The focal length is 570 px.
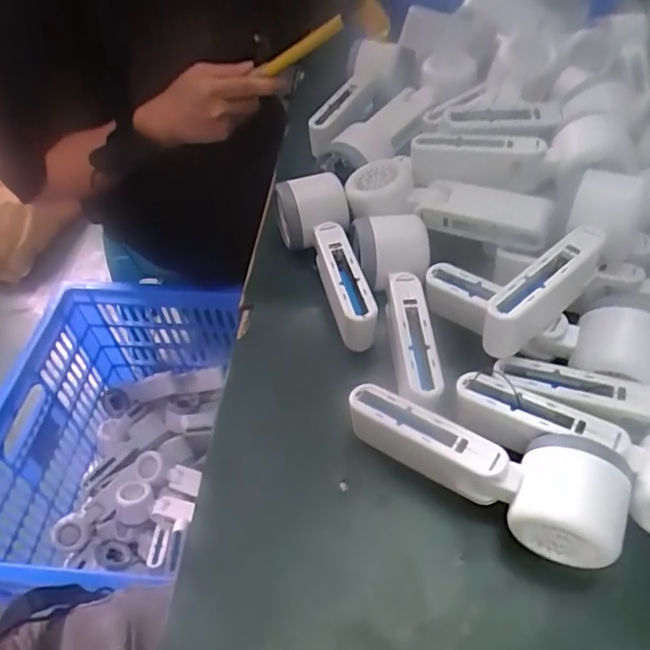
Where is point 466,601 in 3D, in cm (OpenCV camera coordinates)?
(7.9, 15.4, 31.4)

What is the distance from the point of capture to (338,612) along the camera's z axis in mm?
319

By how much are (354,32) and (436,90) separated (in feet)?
0.354

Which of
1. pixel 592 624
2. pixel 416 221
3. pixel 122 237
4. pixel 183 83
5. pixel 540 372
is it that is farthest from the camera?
pixel 122 237

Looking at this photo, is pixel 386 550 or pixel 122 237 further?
pixel 122 237

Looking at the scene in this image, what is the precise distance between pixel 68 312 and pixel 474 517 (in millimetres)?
776

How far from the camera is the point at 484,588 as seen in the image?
0.318m

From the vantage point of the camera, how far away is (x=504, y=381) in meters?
0.358

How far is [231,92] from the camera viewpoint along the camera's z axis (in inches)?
21.55

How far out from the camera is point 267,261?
492 millimetres

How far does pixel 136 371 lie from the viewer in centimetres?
105.6

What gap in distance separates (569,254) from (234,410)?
0.242m

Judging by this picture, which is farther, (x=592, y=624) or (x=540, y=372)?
(x=540, y=372)

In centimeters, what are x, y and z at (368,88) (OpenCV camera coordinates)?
(4.3, -23.7, 57.1)

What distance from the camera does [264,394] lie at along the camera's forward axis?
40.4cm

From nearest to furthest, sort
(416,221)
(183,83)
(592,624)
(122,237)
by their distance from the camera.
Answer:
(592,624) → (416,221) → (183,83) → (122,237)

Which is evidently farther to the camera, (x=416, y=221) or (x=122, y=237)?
(x=122, y=237)

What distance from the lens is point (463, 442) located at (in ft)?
1.081

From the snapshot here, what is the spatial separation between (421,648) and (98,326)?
79.7cm

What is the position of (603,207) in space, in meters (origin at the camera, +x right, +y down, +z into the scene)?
(0.191, -0.081, 0.389)

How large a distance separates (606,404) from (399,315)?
14.0 centimetres

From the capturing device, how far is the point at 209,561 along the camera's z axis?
0.340 metres

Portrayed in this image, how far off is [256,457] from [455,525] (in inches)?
5.16
